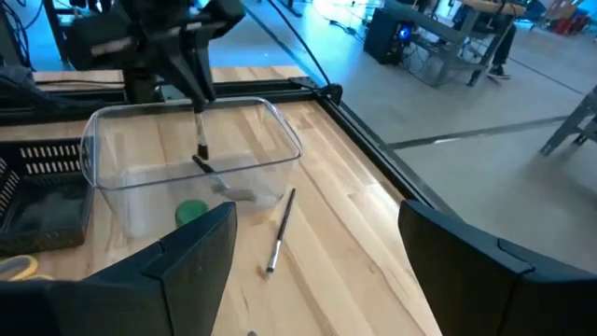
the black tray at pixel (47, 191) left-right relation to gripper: Left
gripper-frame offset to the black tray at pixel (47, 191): 13.3 inches left; 4.5 inches down; 10.2 inches forward
